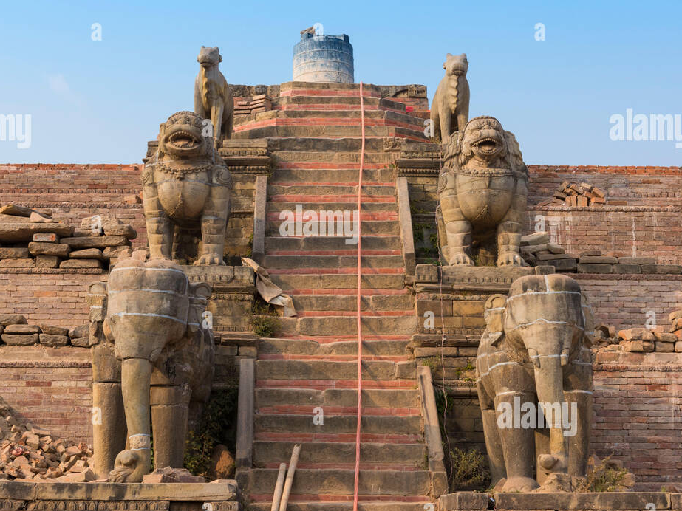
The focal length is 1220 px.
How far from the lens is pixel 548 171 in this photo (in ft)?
74.5

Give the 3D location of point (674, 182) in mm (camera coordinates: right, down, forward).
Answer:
(6206, -1353, 22837)

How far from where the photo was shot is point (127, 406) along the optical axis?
32.1 ft

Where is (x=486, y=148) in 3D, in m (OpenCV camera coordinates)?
(1.57, -1.15, 13.18)

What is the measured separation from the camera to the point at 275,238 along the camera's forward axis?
14.7m

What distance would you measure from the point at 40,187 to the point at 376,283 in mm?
9735

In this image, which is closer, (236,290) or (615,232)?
(236,290)

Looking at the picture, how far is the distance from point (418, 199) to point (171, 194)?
388 cm

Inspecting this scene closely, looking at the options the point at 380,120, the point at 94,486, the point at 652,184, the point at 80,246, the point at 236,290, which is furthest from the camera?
the point at 652,184

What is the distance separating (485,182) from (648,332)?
278 cm

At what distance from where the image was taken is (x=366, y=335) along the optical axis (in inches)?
515

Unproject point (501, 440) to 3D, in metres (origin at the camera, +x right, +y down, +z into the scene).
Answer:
(1.37, 1.58, 10.47)

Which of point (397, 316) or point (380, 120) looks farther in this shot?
point (380, 120)

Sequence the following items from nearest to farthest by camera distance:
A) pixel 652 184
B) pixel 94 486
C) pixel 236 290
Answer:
pixel 94 486, pixel 236 290, pixel 652 184

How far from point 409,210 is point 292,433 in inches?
166

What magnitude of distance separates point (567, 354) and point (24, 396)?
5922 millimetres

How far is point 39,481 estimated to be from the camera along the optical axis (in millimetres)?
9198

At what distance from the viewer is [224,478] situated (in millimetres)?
10892

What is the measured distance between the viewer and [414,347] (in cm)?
1261

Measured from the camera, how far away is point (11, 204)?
15.4 m

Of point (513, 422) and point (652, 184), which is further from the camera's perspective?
point (652, 184)

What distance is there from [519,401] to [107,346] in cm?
349

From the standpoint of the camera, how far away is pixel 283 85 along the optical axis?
21525 millimetres
